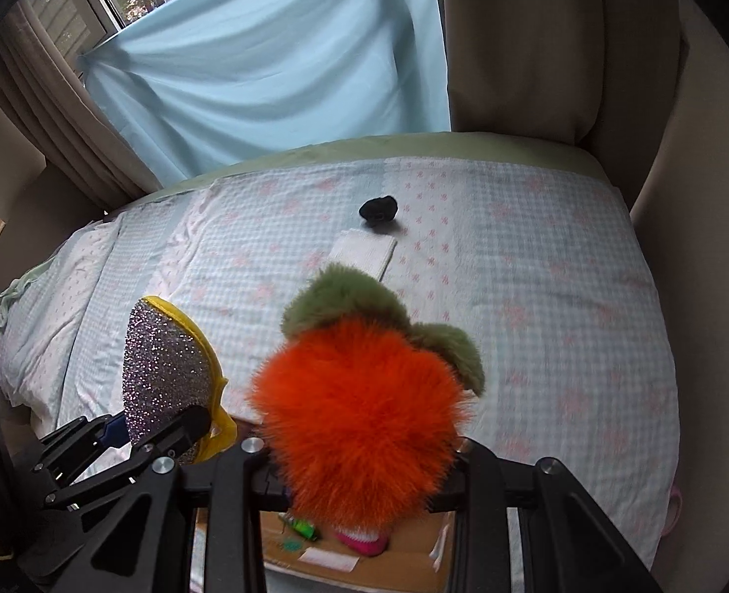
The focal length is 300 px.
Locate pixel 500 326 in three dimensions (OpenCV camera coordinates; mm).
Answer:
(202, 43, 415)

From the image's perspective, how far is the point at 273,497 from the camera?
6.3 cm

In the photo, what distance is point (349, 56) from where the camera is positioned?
0.672m

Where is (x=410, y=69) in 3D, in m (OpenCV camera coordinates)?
(0.138, -0.665, 0.695)

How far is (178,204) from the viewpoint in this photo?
2.582ft

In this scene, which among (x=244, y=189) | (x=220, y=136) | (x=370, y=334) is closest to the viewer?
(x=370, y=334)

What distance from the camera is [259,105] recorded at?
32.68 inches

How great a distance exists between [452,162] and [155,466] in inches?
26.32

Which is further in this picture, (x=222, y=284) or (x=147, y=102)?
(x=147, y=102)

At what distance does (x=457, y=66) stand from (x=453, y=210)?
1.215 ft

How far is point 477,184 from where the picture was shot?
0.547 meters

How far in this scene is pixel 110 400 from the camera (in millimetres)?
515

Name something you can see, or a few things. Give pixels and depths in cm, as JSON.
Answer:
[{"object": "white folded cloth", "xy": [366, 251], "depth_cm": 52.7}, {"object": "carrot toy", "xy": [359, 409], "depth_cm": 7.0}, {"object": "bedspread", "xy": [551, 295], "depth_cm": 41.4}, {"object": "box", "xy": [354, 562], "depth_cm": 25.4}, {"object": "sponge", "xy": [166, 369], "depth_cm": 13.1}]

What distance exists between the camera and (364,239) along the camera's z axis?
1.772ft

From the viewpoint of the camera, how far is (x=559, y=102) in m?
0.479

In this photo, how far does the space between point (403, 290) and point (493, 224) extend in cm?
20.9

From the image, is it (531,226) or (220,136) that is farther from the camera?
(220,136)
